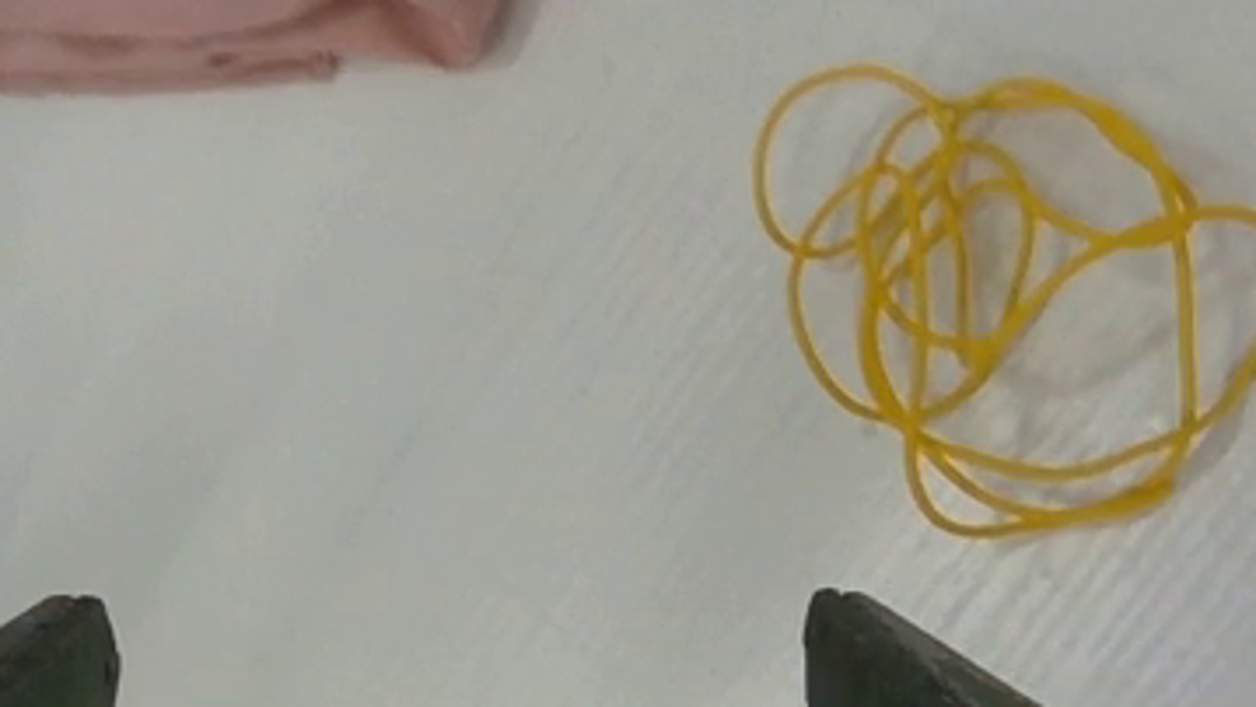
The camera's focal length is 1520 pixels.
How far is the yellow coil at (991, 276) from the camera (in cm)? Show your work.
Physical size ≈ 6.2 cm
Edge pixels: (885, 424), (1113, 109)
Size in the image = √((1113 - 885)² + (424 - 109)²) = 389 px
Depth = focal length × physical size / size in the image = 1520 × 6.2 / 389 = 24.2 cm
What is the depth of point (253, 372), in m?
0.35
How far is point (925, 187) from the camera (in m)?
0.26
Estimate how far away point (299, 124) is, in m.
0.35
